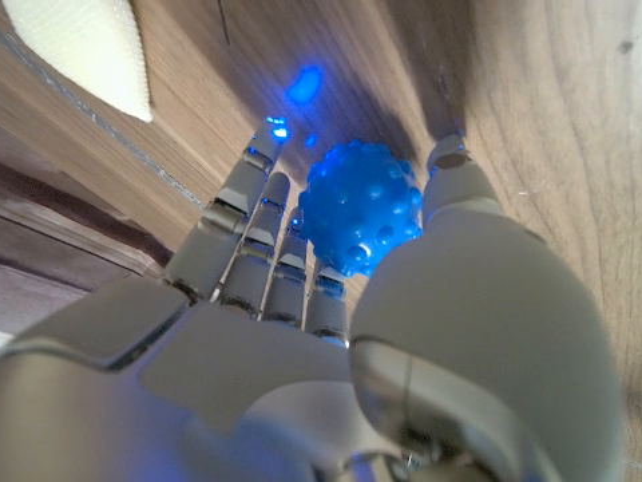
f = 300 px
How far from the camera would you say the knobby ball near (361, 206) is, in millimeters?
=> ~123 millimeters.
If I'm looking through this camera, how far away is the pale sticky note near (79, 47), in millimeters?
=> ~155 millimeters.
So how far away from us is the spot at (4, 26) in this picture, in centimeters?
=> ~20.3 centimeters.
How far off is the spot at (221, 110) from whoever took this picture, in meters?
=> ~0.181 meters.
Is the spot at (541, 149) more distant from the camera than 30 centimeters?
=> No.
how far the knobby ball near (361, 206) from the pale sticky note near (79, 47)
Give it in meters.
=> ~0.167 meters.
